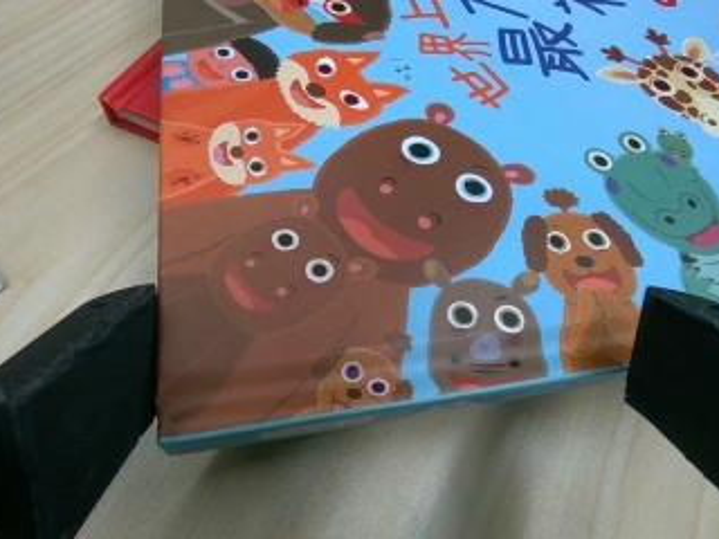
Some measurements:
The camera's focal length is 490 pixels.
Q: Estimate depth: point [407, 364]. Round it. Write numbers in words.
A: three inches
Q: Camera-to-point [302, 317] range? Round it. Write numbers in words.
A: three inches
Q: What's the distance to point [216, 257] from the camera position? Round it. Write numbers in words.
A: four inches
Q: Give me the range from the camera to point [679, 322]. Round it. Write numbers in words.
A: three inches
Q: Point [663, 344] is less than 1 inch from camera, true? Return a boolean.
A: false
